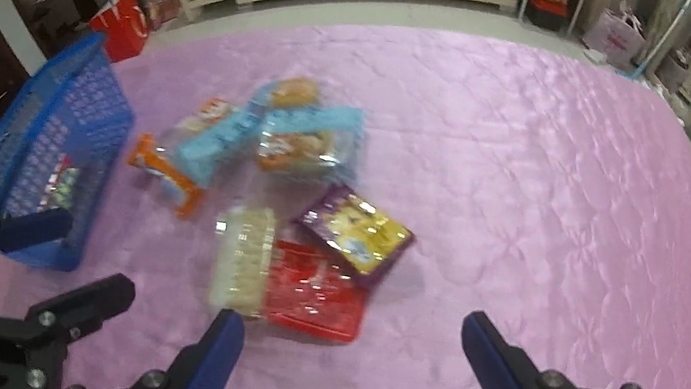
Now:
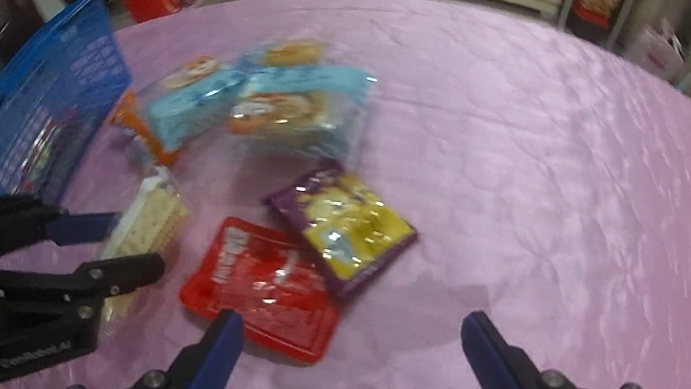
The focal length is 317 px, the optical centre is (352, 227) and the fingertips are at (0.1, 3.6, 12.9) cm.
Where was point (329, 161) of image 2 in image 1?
[339, 185]
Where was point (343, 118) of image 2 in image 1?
[348, 151]
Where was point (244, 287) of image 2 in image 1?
[288, 292]
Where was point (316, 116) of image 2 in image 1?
[327, 151]
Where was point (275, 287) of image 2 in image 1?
[313, 289]
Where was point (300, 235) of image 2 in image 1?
[328, 246]
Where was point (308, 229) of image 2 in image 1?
[334, 240]
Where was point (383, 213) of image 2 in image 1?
[387, 223]
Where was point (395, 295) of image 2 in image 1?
[403, 282]
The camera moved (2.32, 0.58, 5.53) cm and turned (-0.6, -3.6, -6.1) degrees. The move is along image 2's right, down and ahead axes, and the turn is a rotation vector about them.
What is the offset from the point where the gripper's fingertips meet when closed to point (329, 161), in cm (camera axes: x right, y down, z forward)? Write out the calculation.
Match in image 1: (339, 185)
Lens distortion: small
With the camera's turn undone = (339, 185) rotated by (0.6, 3.6, 6.1) degrees = (364, 182)
Shift in x = 364 - 329 = 35 px
Pixels from centre = 364 - 352 = 12 px
Depth = (focal length * move right - pixels from centre * move ahead) / shift = (317 * 2.32 - 12 * 5.53) / 35 = (735.44 - 66.36) / 35 = 669.08 / 35 = 19.1 cm
Right of the camera = (x - centre x) * depth / focal length = (329 - 352) * 19.1 / 317 = -1.4 cm
Down from the camera = (y - centre y) * depth / focal length = (161 - 227) * 19.1 / 317 = -4.0 cm
Offset = (right, down, depth) - fingertips = (-1.4, -4.0, 19.1) - (0.1, 3.6, 12.9) = (-1.5, -7.6, 6.2) cm
If I closed now, would that point be between the fingertips? no
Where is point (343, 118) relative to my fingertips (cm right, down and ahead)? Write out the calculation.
Match in image 1: (348, 151)
Lens distortion: small
With the camera's turn undone = (348, 151) rotated by (0.6, 3.6, 6.1) degrees = (376, 148)
Shift in x = 376 - 343 = 33 px
Pixels from centre = 376 - 352 = 24 px
Depth = (focal length * move right - pixels from centre * move ahead) / shift = (317 * 2.32 - 24 * 5.53) / 33 = (735.44 - 132.72) / 33 = 602.72 / 33 = 18.3 cm
Right of the camera: about -0.5 cm
Down from the camera: about -6.6 cm
Offset = (right, down, depth) - fingertips = (-0.5, -6.6, 18.3) - (0.1, 3.6, 12.9) = (-0.6, -10.2, 5.4) cm
If I closed now, would that point be between the fingertips? no
